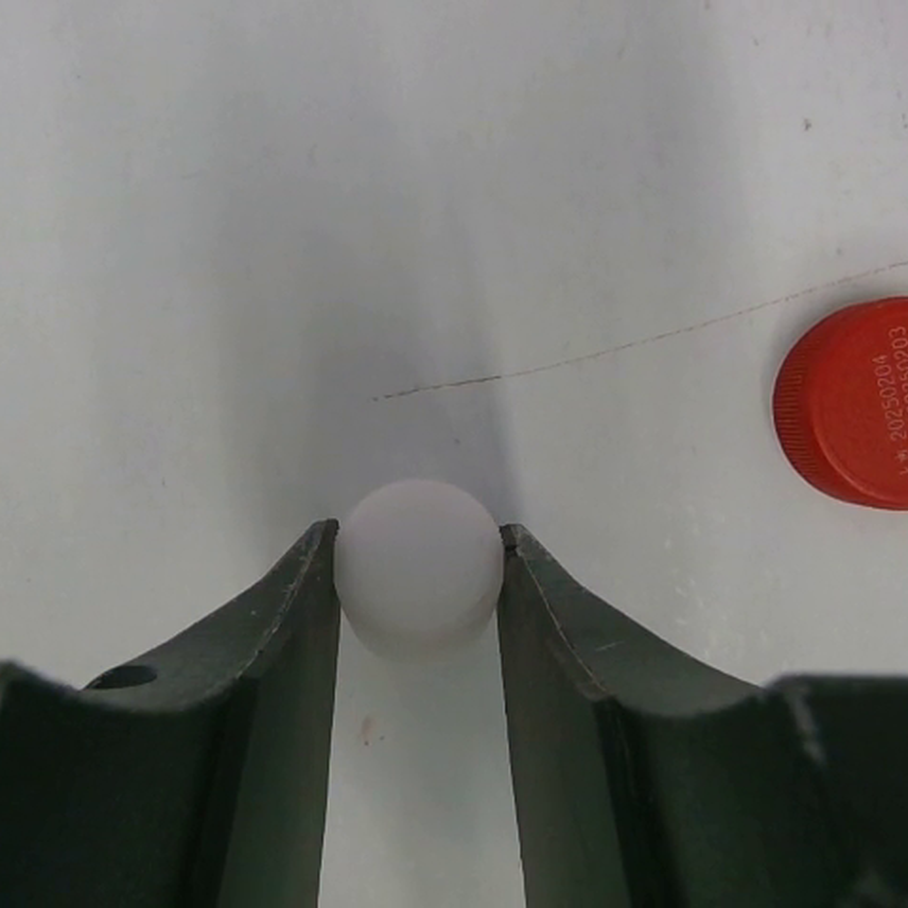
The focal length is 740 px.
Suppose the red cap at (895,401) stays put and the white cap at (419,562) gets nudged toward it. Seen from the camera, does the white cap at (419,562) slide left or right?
right
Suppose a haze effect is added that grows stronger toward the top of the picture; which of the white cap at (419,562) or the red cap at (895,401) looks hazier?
the red cap
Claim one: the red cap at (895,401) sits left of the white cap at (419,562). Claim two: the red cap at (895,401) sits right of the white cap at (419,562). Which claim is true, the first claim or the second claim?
the second claim
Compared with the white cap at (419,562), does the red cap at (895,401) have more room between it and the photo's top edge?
no
